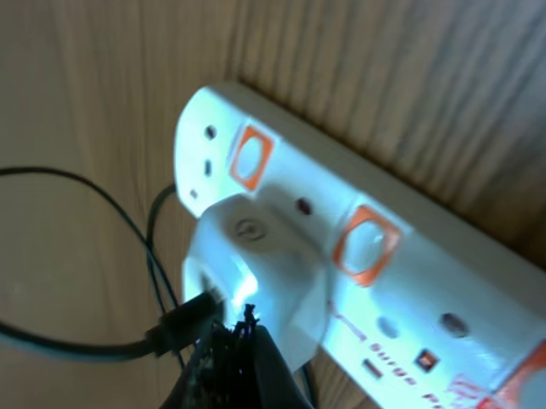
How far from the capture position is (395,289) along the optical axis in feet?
0.379

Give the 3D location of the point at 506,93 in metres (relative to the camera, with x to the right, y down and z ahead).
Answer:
(0.057, -0.028, 0.101)

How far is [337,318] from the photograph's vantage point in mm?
137

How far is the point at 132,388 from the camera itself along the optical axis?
0.683 m

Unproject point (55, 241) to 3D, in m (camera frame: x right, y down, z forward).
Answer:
(-0.283, 0.048, 0.496)

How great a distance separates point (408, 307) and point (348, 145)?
59mm

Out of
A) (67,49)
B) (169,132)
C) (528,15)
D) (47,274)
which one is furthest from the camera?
(47,274)

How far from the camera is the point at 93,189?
424 millimetres

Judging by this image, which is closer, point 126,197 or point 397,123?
point 397,123

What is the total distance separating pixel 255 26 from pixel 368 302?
112 mm

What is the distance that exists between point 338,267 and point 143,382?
557 mm

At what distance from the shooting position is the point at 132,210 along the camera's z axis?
0.351m

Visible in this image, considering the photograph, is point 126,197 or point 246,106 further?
point 126,197

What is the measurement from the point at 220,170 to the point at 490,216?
97 mm

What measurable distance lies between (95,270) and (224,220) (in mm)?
518

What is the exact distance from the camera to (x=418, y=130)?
12.1 cm

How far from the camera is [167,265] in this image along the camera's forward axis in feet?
1.079

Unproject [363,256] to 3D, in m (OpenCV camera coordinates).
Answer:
(0.027, 0.016, 0.122)

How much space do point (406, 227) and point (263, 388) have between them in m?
0.067

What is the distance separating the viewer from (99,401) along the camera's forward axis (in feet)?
2.693

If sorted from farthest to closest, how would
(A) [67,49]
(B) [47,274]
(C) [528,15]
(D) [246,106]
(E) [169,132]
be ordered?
(B) [47,274] → (A) [67,49] → (E) [169,132] → (D) [246,106] → (C) [528,15]

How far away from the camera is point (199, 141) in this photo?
168 millimetres

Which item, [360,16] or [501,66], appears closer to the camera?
[501,66]
